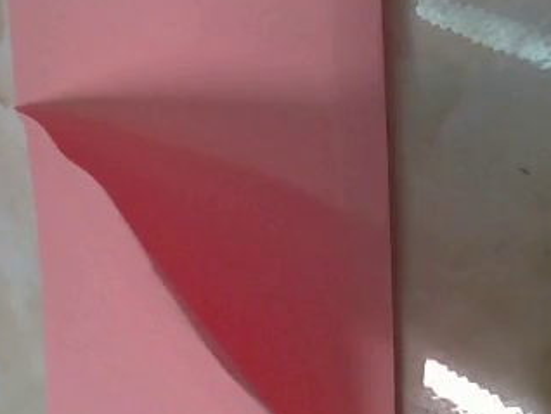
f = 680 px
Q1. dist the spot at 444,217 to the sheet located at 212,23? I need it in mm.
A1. roughly 52 millimetres

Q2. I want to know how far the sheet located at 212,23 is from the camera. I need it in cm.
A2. roughly 11.9 centimetres

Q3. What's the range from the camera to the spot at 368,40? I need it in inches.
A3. roughly 4.0 inches

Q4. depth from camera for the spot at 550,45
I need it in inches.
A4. roughly 3.4 inches

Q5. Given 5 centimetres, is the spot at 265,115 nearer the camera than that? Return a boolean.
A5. false

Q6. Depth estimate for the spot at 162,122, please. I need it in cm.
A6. roughly 13.0 centimetres

